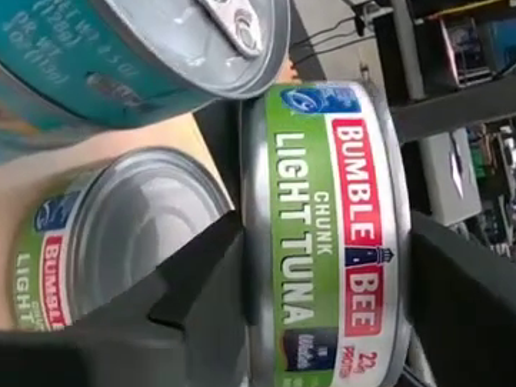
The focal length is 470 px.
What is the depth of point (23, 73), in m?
0.095
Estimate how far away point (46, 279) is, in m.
0.138
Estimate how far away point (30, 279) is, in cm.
14.1
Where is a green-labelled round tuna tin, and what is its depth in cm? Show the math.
Position in the image: (323, 233)
Endpoints: (246, 241), (400, 232)
Size in pixels = √((400 - 246)² + (241 - 232)²) = 154 px
Real size ≈ 3.0 cm
Depth = focal length · real size / size in pixels = 470 · 3.0 / 154 = 9.2 cm
